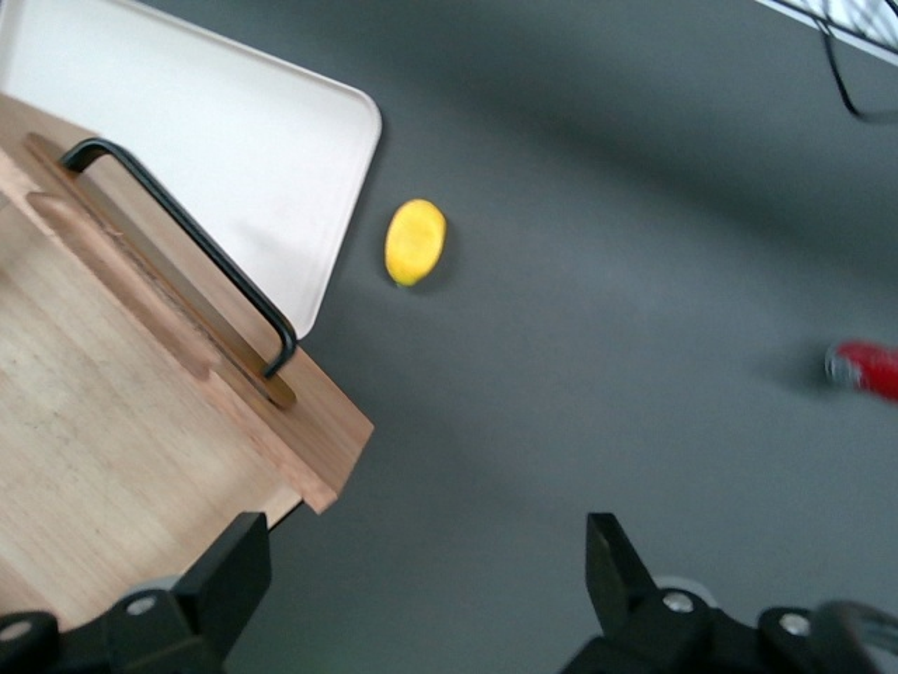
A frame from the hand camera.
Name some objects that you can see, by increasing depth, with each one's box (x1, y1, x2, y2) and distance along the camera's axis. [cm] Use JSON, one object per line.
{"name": "wooden box", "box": [0, 95, 372, 628], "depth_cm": 36.5}
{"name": "yellow lemon", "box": [384, 199, 446, 286], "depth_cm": 52.6}
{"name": "red can", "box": [825, 341, 898, 402], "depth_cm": 53.0}
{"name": "white tray", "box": [0, 0, 380, 337], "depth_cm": 55.0}

